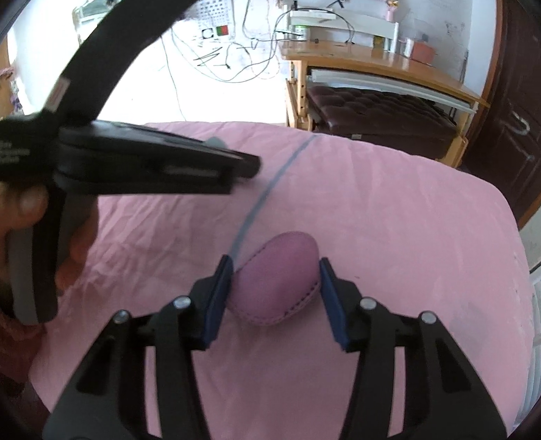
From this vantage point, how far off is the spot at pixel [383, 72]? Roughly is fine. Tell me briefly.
Roughly 0.61 m from the viewpoint.
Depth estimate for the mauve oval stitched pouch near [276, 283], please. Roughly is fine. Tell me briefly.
Close to 0.11 m.
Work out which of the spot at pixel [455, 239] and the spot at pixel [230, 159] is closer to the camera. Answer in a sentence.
The spot at pixel [230, 159] is the nearer one.
